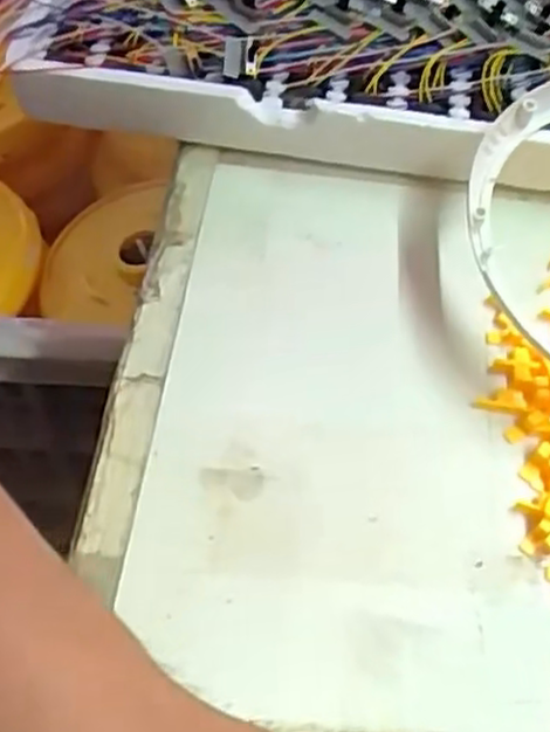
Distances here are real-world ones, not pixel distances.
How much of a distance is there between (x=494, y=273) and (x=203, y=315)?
142 millimetres

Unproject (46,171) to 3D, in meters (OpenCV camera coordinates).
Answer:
(-0.199, -0.169, 0.734)

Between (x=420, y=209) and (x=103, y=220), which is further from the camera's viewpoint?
(x=103, y=220)

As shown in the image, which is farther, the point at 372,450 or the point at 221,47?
the point at 221,47

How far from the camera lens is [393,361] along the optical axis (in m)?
0.396

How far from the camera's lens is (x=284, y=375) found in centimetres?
39.1

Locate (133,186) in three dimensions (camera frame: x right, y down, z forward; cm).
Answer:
(-12.2, -15.5, 72.8)

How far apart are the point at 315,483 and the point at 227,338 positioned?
80 mm

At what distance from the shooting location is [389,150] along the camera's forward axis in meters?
0.438

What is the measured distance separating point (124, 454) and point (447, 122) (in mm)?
229

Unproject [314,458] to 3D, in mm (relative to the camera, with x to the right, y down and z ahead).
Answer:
(17, 40, 369)

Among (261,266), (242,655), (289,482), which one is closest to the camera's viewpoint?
(242,655)

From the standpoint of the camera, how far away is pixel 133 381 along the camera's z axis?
0.384m

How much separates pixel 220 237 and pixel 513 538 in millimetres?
198

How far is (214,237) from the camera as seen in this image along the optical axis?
16.73 inches

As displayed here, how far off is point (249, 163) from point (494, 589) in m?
0.249

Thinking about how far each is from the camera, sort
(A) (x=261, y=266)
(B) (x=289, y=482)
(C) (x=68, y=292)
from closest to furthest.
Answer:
1. (B) (x=289, y=482)
2. (A) (x=261, y=266)
3. (C) (x=68, y=292)

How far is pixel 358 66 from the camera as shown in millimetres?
446

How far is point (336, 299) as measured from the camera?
409mm

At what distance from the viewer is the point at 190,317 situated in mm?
401

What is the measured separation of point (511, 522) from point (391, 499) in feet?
0.166

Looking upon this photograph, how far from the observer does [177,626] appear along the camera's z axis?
0.327 m

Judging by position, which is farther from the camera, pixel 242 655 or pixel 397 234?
pixel 397 234
